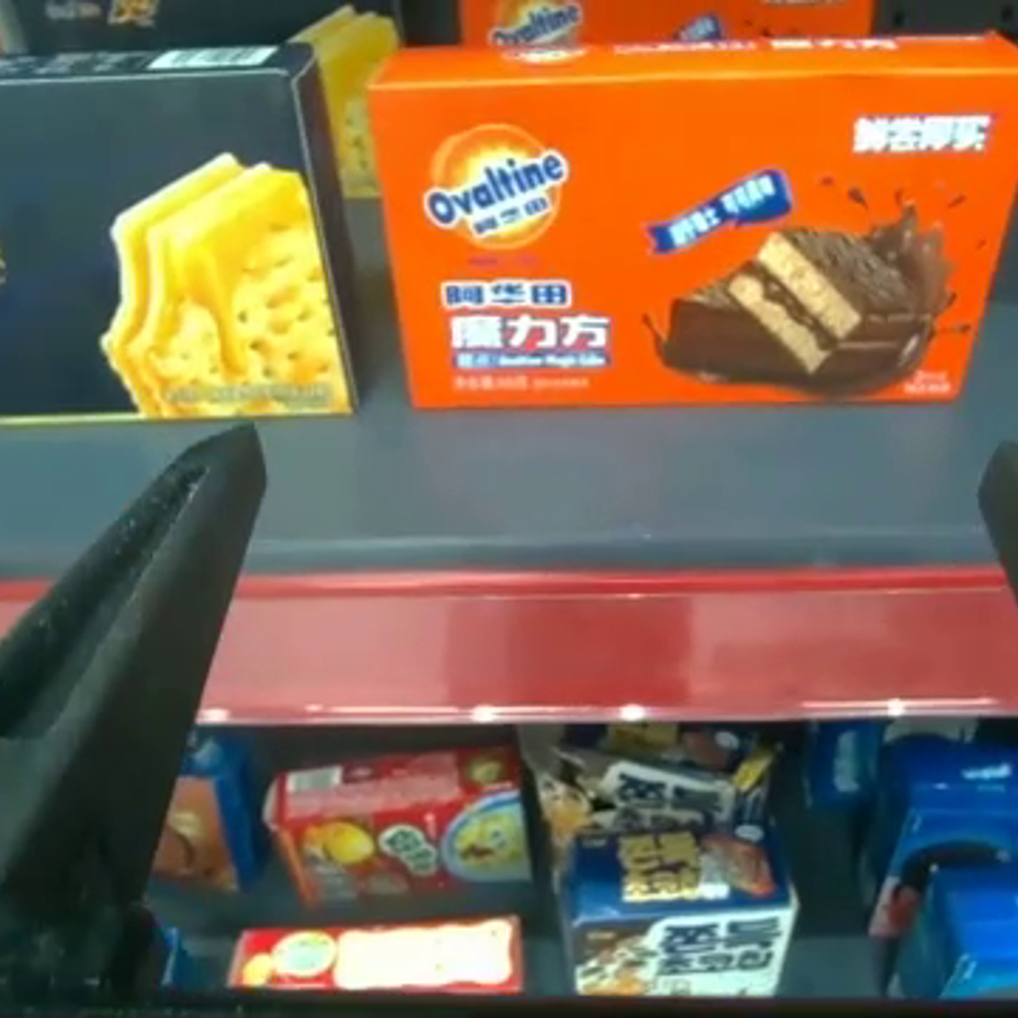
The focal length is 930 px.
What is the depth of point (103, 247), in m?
0.263
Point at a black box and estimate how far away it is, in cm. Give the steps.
Location: (18, 306)
Edge pixels: (19, 58), (31, 417)
Size in the image = sqrt((31 - 19)^2 + (417 - 58)^2) = 359 px
Real size: about 10.9 cm
Distance = focal length * real size / size in the image = 930 * 10.9 / 359 = 28.2 cm
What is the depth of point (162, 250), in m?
0.263
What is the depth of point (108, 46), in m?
0.400
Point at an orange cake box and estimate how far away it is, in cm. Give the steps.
Location: (697, 216)
Edge pixels: (388, 229), (1007, 217)
Size in the image = sqrt((1007 - 388)^2 + (229 - 217)^2) = 619 px
Real size: about 17.4 cm
Distance = focal length * real size / size in the image = 930 * 17.4 / 619 = 26.1 cm
